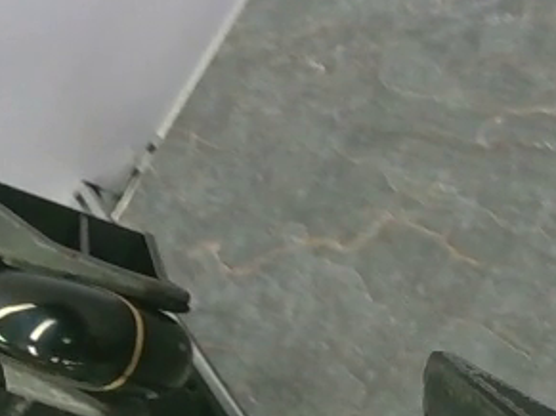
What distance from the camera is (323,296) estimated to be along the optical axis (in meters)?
0.510

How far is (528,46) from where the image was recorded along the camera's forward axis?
467 mm

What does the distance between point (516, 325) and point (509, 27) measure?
0.616 feet

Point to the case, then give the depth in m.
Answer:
[77,340], 0.157 m

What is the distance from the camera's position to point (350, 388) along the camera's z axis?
47.1cm

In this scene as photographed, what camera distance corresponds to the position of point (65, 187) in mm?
772

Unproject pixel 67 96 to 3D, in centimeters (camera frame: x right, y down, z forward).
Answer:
(-20.5, -10.8, 72.4)

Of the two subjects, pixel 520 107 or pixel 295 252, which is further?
pixel 295 252

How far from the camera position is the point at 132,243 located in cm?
25.1

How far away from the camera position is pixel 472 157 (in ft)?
1.531

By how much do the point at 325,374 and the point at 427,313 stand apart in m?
0.082

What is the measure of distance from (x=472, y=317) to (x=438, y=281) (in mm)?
33

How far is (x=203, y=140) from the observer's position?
660 millimetres

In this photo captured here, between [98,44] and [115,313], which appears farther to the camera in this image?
[98,44]

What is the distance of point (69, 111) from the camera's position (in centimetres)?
73.2

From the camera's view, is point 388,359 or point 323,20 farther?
point 323,20

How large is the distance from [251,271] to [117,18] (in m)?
0.300

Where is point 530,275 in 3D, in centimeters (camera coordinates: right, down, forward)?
(13.7, 3.8, 41.6)
